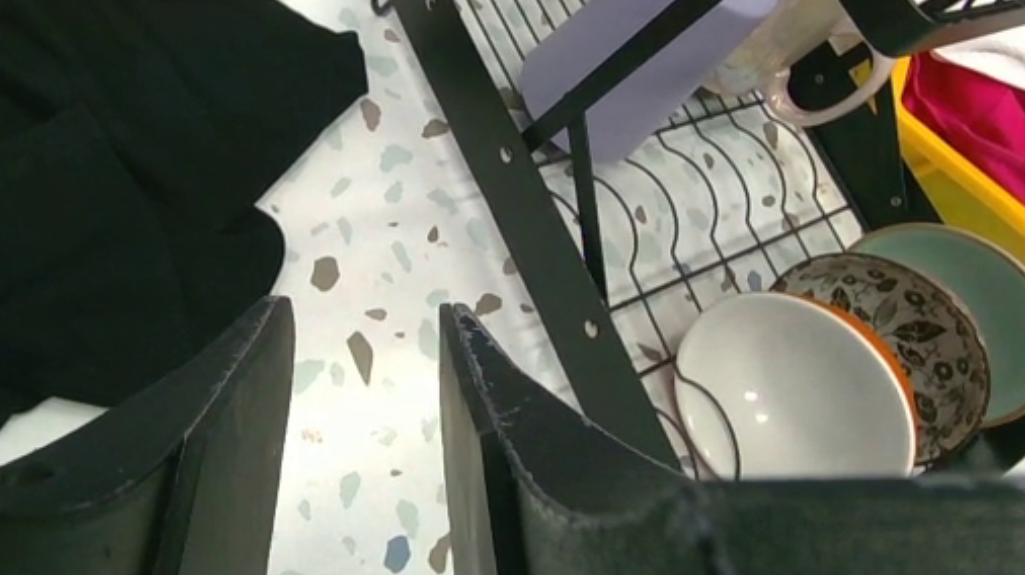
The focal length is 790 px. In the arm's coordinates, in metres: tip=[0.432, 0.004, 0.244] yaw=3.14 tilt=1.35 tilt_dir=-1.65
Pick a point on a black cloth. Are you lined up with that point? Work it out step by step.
Black cloth: at (27, 104)
Where the gripper would land if it went straight down: (214, 469)
Error right in the image ≈ -0.101 m
Error up in the image ≈ 0.157 m
Image right, in the arm's axes = (cos(yaw), sin(yaw)) = (cos(3.14), sin(3.14)) = (-1.000, 0.002)
Image up, in the arm's axes = (-sin(yaw), cos(yaw)) = (-0.002, -1.000)
Move = error right · image right + error up · image up = -0.101 · (-1.000, 0.002) + 0.157 · (-0.002, -1.000) = (0.101, -0.157) m
Goal = tip + move = (0.432, 0.004) + (0.101, -0.157) = (0.533, -0.153) m
Distance to move = √(0.101² + (-0.157)²) = 0.187 m
Lined up (within 0.02 m)? 0.187 ≥ 0.02, so no
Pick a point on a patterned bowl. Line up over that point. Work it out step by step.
Patterned bowl: at (932, 337)
Where the gripper would land if it went straight down: (214, 469)
Error right in the image ≈ 0.375 m
Error up in the image ≈ 0.081 m
Image right, in the arm's axes = (cos(yaw), sin(yaw)) = (cos(3.14), sin(3.14)) = (-1.000, 0.002)
Image up, in the arm's axes = (-sin(yaw), cos(yaw)) = (-0.002, -1.000)
Move = error right · image right + error up · image up = 0.375 · (-1.000, 0.002) + 0.081 · (-0.002, -1.000) = (-0.375, -0.080) m
Goal = tip + move = (0.432, 0.004) + (-0.375, -0.080) = (0.057, -0.076) m
Distance to move = √((-0.375)² + (-0.080)²) = 0.383 m
Already lined up (within 0.02 m)? 0.383 ≥ 0.02, so no
